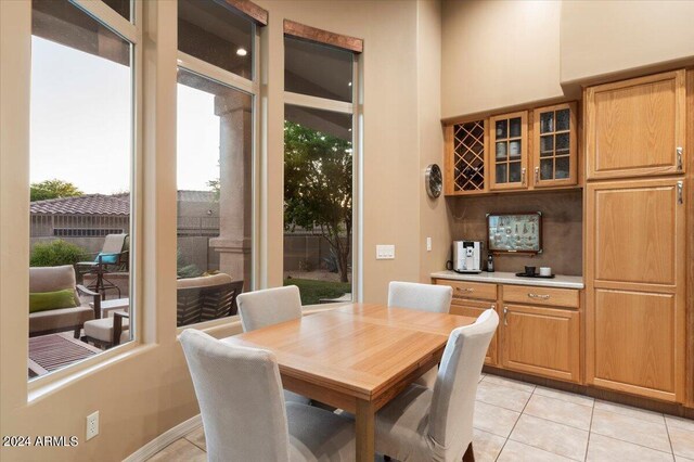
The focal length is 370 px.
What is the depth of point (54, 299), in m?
1.81
